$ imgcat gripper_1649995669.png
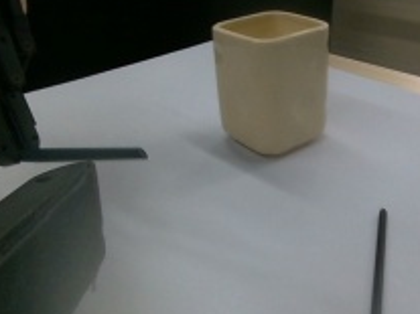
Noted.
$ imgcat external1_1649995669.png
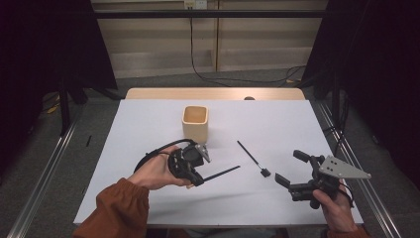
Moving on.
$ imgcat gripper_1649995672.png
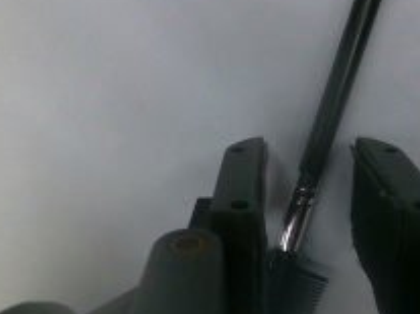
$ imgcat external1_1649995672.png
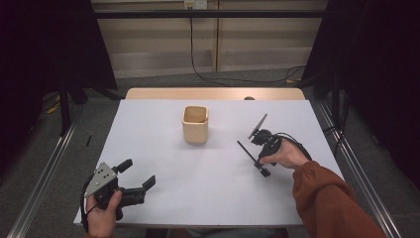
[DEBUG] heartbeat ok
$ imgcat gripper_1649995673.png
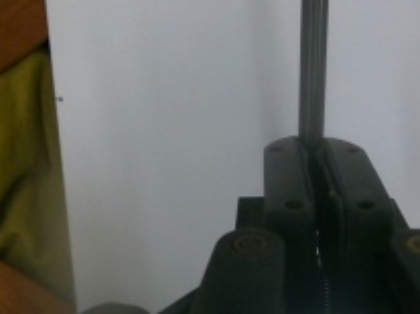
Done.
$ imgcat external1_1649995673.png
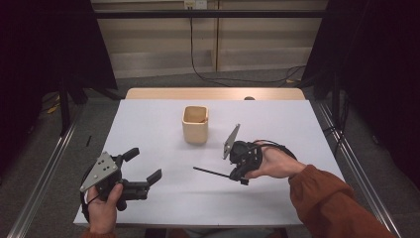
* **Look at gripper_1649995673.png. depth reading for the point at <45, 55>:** 11.0in
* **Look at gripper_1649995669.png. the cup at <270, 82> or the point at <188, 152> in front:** the cup at <270, 82>
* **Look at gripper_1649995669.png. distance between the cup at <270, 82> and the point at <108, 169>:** 6.6in
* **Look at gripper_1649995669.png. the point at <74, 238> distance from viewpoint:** 3.2in
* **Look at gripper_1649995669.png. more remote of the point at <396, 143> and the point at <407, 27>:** the point at <407, 27>
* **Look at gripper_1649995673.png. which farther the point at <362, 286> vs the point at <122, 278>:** the point at <122, 278>
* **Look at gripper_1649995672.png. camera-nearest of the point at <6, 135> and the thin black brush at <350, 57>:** the thin black brush at <350, 57>
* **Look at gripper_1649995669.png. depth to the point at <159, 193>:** 14.5in
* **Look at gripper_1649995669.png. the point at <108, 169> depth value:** 16.2in
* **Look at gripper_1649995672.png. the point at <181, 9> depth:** 4.2in
